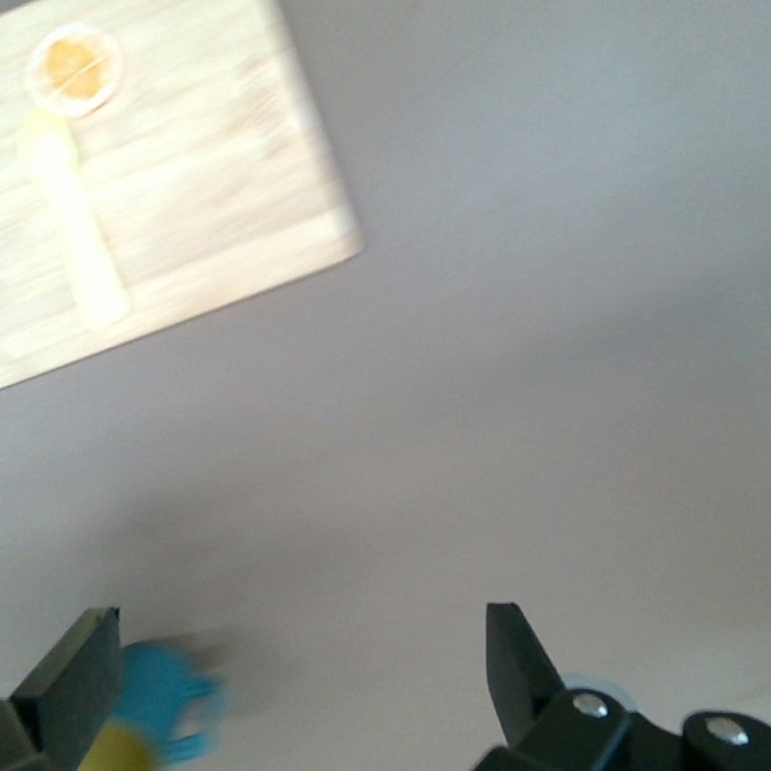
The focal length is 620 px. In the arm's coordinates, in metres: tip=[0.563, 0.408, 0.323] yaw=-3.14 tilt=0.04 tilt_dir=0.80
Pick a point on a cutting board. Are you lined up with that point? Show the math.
Cutting board: at (214, 185)
Where the gripper would land: (336, 408)
Gap right in the picture ≈ -0.084 m
Gap up in the picture ≈ 0.163 m
Picture right, in the arm's axes = (cos(yaw), sin(yaw)) = (cos(-3.14), sin(-3.14)) = (-1.000, -0.002)
Picture up, in the arm's axes = (-sin(yaw), cos(yaw)) = (0.002, -1.000)
Move = gap right × picture right + gap up × picture up = -0.084 × (-1.000, -0.002) + 0.163 × (0.002, -1.000) = (0.084, -0.163) m
Goal = tip + move = (0.563, 0.408) + (0.084, -0.163) = (0.647, 0.245) m
Length of the move = √(0.084² + (-0.163)²) = 0.183 m
Lined up (within 0.02 m)? 0.183 ≥ 0.02, so no
